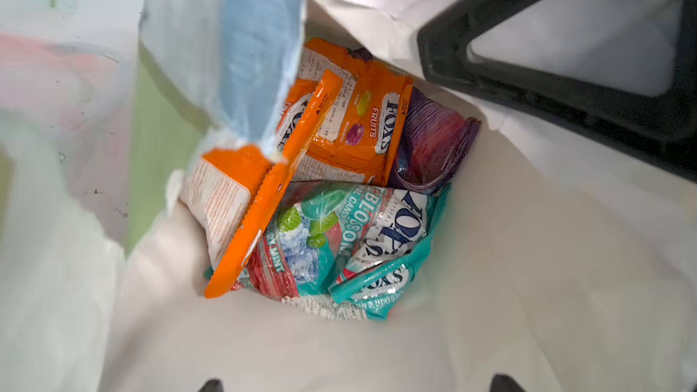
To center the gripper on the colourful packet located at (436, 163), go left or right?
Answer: right
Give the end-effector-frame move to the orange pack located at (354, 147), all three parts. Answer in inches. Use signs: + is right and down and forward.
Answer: [-0.1, -0.2, 5.4]
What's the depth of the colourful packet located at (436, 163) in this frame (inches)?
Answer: 8.9
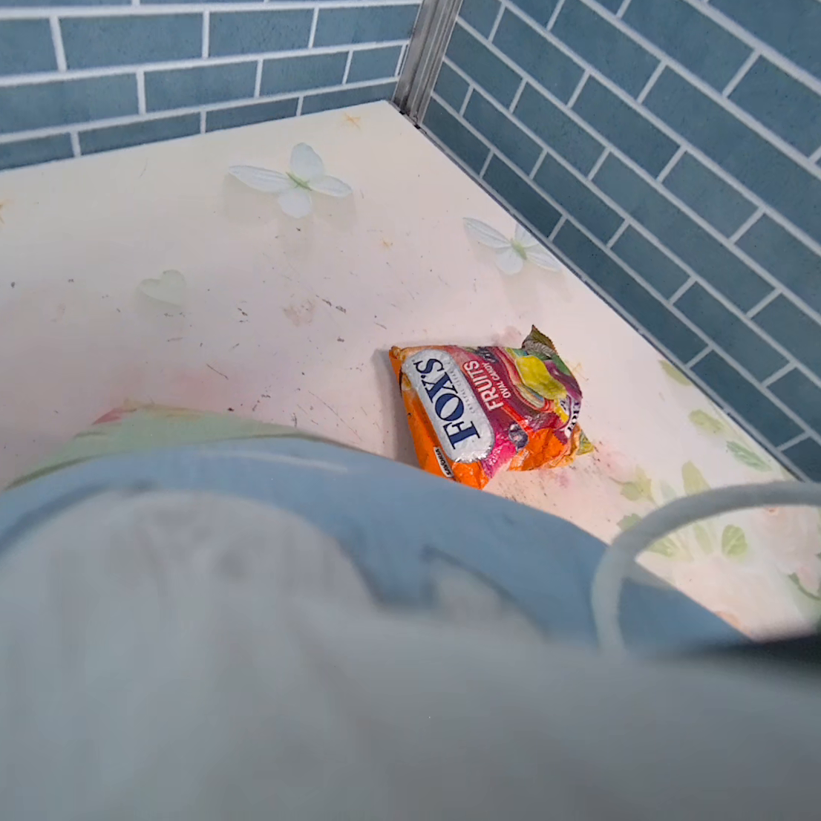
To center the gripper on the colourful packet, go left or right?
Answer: right
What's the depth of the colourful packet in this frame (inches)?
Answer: 13.5
